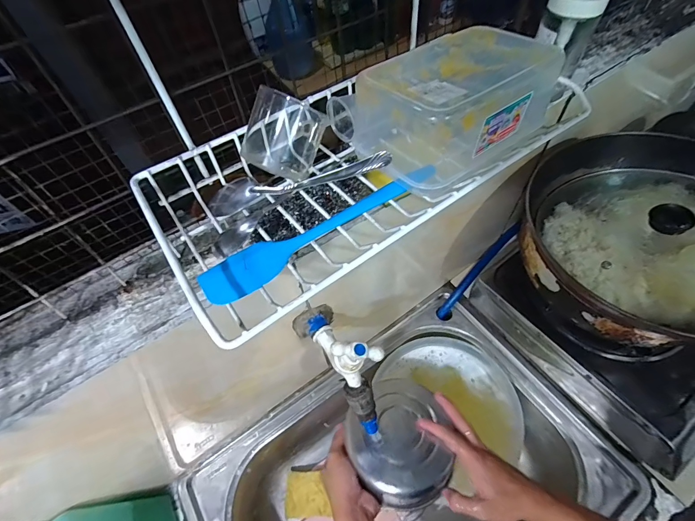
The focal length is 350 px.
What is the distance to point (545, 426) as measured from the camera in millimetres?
586

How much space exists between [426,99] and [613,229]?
37.8 centimetres

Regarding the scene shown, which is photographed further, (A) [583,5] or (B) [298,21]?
(B) [298,21]

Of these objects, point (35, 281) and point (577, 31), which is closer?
point (35, 281)

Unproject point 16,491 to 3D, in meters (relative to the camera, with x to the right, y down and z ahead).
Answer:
(-0.364, 0.255, 0.383)

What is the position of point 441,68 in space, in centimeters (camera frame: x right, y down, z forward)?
(7.5, -15.3, 27.6)

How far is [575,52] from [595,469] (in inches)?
23.29

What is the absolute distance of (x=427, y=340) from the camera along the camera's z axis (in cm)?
63.3

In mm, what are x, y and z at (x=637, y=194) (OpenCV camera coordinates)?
(403, -91, 483)

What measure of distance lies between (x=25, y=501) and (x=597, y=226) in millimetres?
770

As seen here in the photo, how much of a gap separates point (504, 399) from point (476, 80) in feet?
1.68

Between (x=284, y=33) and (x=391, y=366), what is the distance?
3.876 feet

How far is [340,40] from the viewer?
4.334ft

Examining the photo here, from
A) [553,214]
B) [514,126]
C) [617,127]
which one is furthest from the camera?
[617,127]

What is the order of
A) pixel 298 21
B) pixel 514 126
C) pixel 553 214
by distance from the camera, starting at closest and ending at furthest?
pixel 514 126 < pixel 553 214 < pixel 298 21

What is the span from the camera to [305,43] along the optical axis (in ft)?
4.09

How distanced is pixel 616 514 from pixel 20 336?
2.513 feet

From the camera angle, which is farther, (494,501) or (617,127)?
(617,127)

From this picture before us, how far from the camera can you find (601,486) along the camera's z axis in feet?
1.70

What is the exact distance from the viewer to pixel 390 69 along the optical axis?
0.887 feet

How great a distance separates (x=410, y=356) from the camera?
0.62 meters

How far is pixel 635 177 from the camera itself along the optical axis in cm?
51.9

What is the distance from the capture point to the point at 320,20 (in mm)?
1264
